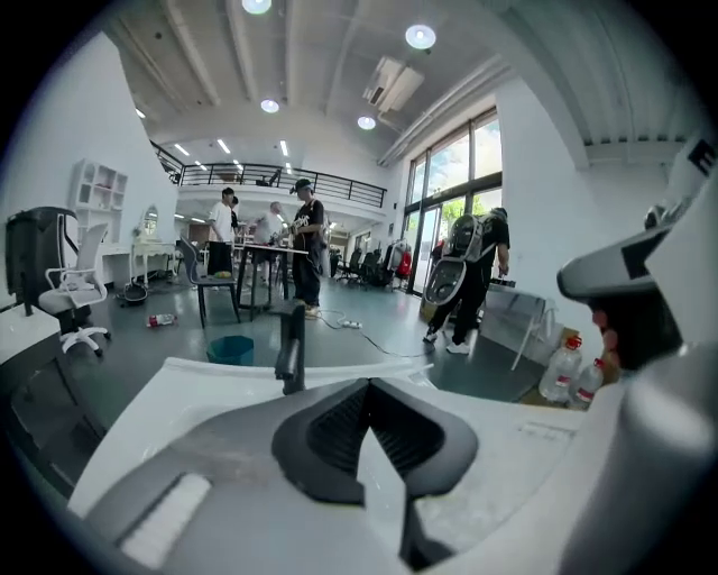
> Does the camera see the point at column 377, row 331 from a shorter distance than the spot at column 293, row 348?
no
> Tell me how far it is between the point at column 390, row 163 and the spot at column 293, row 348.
6.85 m
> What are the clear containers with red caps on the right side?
They are large plastic bottles.
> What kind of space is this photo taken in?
A large indoor workspace with high ceilings
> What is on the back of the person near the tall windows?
A backpack
